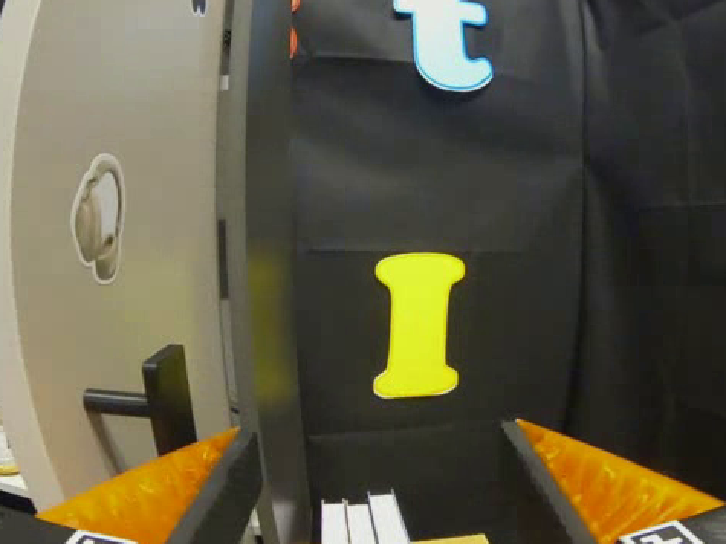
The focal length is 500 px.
the point at 488,288 depth from viewpoint (centimetres):
94.4
the point at 170,269 depth estimate (centimetres):
26.2
d_depth(the point at 315,376, the point at 285,31) (centimetres):
36.1
front-most of the point at 662,109, the point at 547,112:
point at 662,109
the point at 654,110 depth value (centimetres):
74.4
the point at 285,31 ↔ the point at 315,376 distance (centimetres):
69.2
